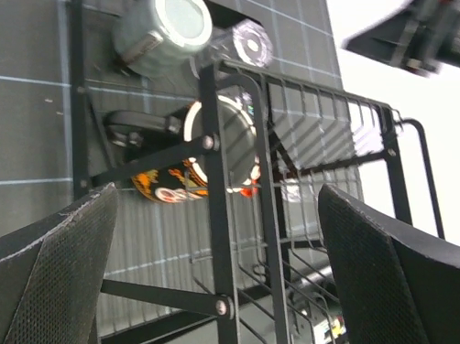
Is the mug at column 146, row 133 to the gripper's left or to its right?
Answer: Left
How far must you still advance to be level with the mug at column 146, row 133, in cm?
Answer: 16.8 centimeters
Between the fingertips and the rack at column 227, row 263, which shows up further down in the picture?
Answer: The rack at column 227, row 263
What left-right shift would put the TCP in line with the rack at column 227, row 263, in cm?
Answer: Right: 0.5 centimeters
